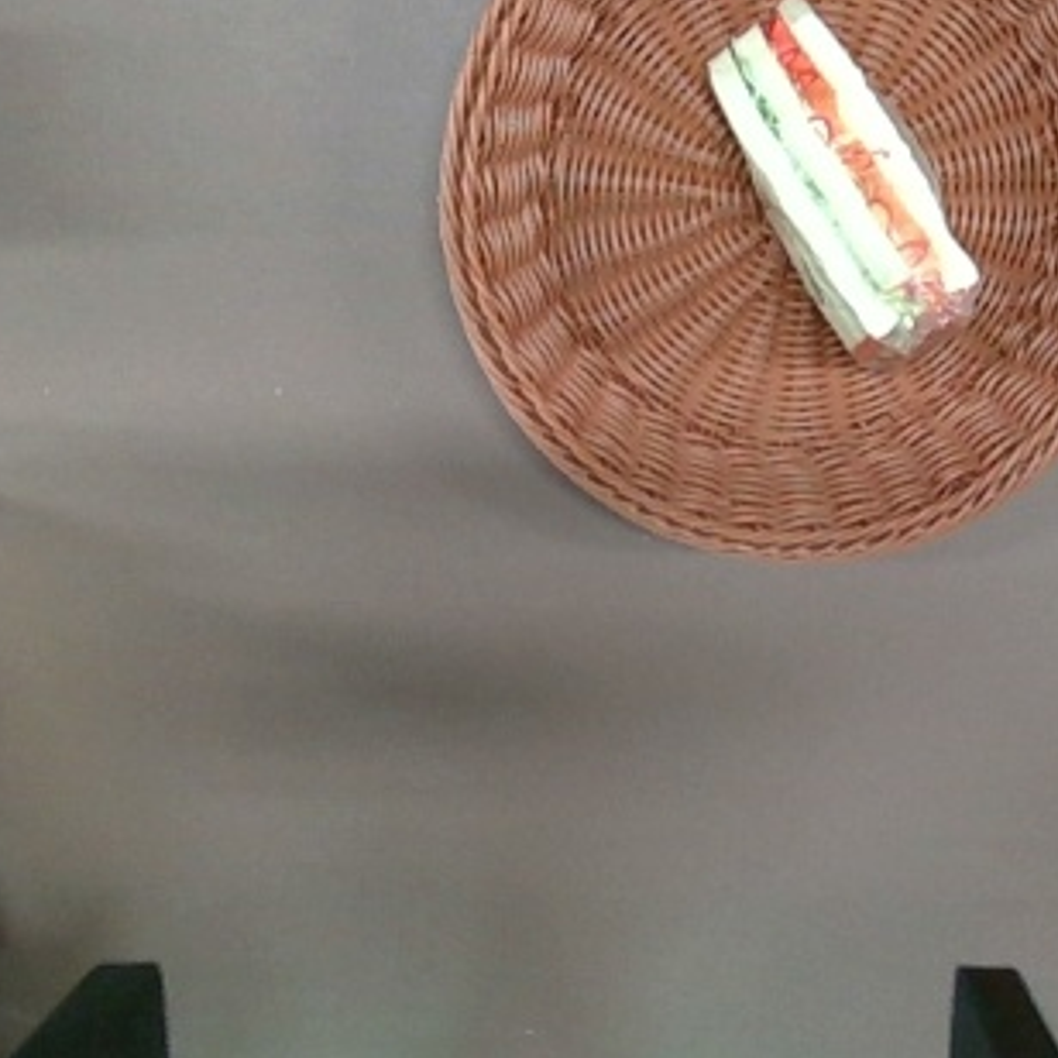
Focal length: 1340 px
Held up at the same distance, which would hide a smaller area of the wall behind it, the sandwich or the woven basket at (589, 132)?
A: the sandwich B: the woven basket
A: the sandwich

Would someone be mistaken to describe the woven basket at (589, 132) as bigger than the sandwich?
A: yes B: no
B: no

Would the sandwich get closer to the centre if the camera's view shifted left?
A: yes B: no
B: no

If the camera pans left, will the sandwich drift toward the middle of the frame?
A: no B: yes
A: no

